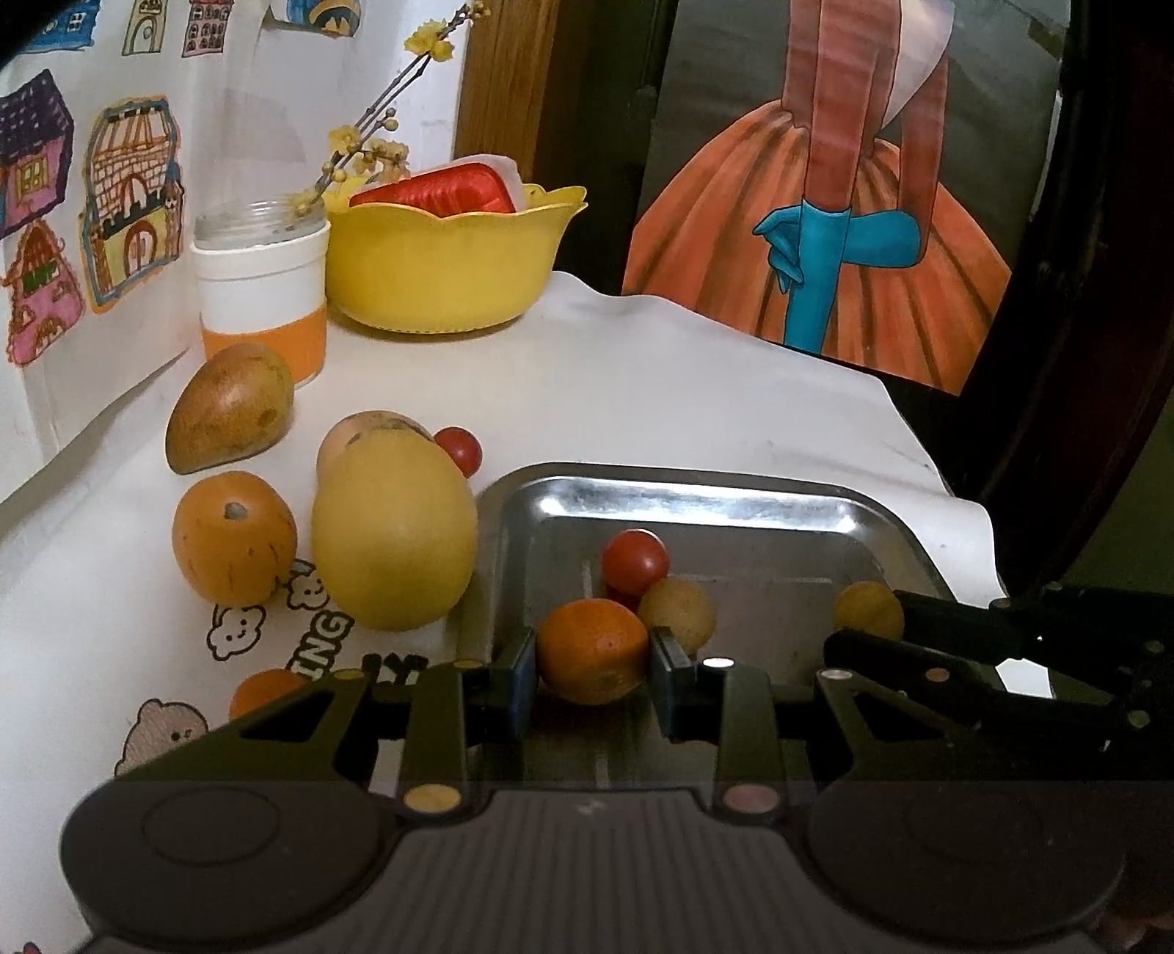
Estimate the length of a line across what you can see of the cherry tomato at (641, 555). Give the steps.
Actual size ≈ 2.4 cm
Edge pixels: (607, 583), (660, 541)
Size in pixels = √((660 - 607)² + (583 - 541)²) = 68 px
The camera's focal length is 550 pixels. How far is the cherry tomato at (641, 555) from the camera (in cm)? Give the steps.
Depth = focal length × actual size / size in pixels = 550 × 2.4 / 68 = 19.4 cm
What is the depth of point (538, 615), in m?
0.187
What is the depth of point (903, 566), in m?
0.225
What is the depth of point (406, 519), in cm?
14.7
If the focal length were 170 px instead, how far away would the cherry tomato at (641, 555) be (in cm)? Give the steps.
Depth = focal length × actual size / size in pixels = 170 × 2.4 / 68 = 6.0 cm
